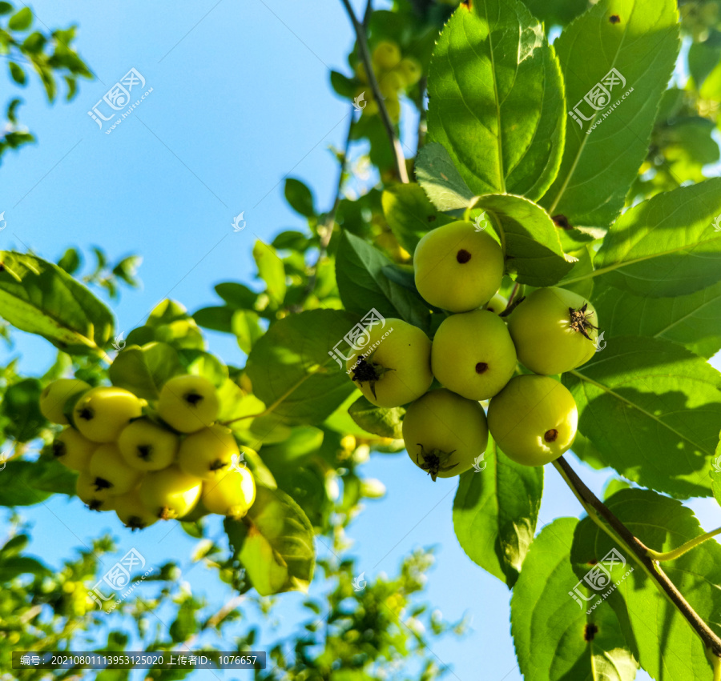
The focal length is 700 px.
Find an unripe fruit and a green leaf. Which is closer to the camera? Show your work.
Unripe fruit: at (553, 330), depth ~ 17.2 cm
Green leaf: at (498, 512), depth ~ 21.0 cm
Compare the depths: 17.2 < 21.0
Closer: unripe fruit
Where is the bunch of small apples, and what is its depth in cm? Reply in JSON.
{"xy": [478, 360], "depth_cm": 16.9}
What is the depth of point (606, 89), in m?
0.194
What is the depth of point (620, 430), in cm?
20.3
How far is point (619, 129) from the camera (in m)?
0.198
